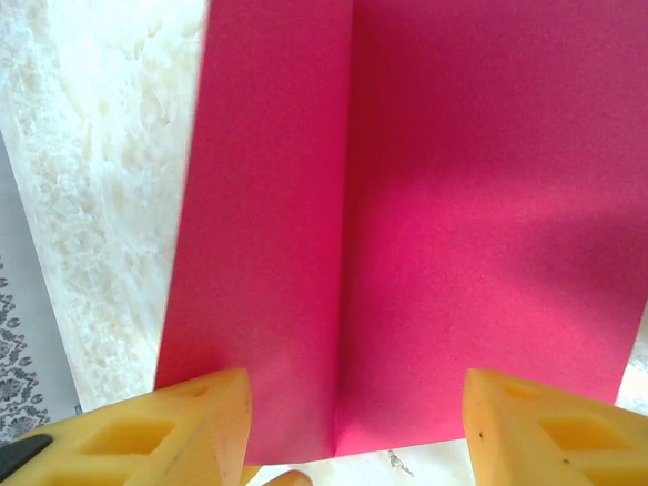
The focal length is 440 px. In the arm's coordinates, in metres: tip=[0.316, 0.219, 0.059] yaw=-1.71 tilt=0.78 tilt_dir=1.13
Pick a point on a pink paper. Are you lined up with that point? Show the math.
Pink paper: at (526, 109)
Going straight down, the gripper lands at: (467, 317)
Error right in the image ≈ 0.011 m
Error up in the image ≈ 0.058 m
Image right, in the arm's axes = (cos(yaw), sin(yaw)) = (cos(-1.71), sin(-1.71)) = (-0.139, -0.990)
Image up, in the arm's axes = (-sin(yaw), cos(yaw)) = (0.990, -0.139)
Move = error right · image right + error up · image up = 0.011 · (-0.139, -0.990) + 0.058 · (0.990, -0.139) = (0.056, -0.019) m
Target = tip + move = (0.316, 0.219) + (0.056, -0.019) = (0.372, 0.200) m
Length of the move = √(0.056² + (-0.019)²) = 0.059 m
Lined up (within 0.02 m)? 0.059 ≥ 0.02, so no
